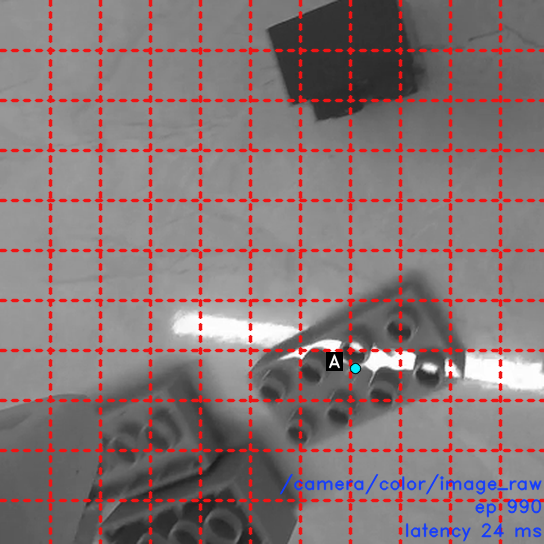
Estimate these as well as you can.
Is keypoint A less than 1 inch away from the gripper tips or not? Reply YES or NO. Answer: NO
